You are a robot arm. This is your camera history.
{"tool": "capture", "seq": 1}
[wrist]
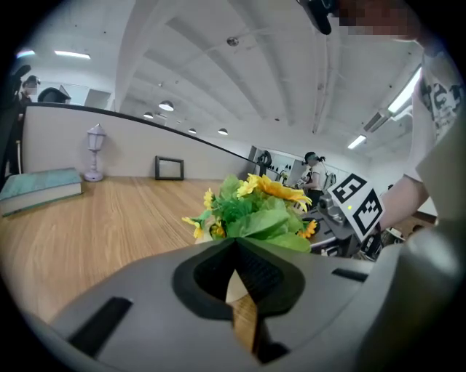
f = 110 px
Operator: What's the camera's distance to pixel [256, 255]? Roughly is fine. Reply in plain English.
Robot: Around 7 cm.
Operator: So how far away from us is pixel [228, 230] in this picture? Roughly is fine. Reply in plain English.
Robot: I'd say 13 cm.
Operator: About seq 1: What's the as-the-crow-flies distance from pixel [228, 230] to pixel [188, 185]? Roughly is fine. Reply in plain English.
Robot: Approximately 45 cm.
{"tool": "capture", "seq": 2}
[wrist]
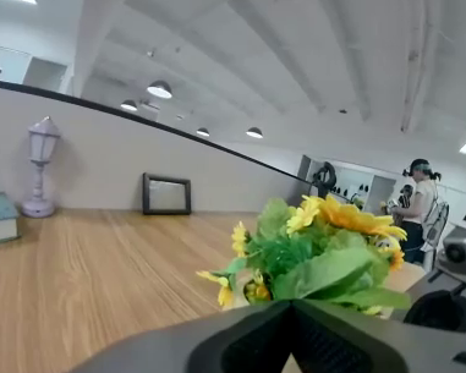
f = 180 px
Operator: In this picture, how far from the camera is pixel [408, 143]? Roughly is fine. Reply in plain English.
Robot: Close to 332 cm.
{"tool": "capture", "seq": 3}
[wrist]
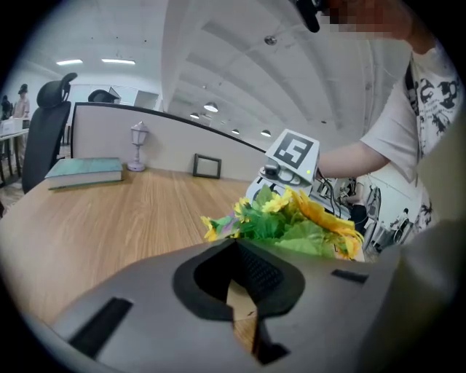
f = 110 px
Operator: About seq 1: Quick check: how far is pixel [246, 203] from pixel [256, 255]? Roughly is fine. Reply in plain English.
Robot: Estimated: 7 cm.
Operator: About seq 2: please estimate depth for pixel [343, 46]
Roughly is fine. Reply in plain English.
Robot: Somewhere near 236 cm.
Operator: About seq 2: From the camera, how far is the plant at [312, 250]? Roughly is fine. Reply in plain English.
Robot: Maybe 12 cm.
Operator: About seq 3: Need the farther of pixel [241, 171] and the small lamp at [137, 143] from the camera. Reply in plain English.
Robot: I'd go with pixel [241, 171].
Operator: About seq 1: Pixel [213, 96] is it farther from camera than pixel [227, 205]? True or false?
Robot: true
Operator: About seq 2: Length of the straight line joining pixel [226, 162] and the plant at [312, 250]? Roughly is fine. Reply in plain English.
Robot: My estimate is 64 cm.
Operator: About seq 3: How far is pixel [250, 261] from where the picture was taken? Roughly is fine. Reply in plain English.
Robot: The depth is 8 cm.
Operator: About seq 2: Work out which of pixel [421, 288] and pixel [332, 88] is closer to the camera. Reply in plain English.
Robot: The closer one is pixel [421, 288].
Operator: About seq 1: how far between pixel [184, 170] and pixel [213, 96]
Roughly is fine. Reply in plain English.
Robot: Around 458 cm, point to point.
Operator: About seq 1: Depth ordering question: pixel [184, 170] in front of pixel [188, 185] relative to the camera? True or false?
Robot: false
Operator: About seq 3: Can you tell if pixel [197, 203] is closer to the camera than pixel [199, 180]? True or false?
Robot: true
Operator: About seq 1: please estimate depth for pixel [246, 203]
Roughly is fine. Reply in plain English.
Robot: Its depth is about 14 cm.
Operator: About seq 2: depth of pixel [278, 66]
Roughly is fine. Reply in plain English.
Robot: About 365 cm from the camera.
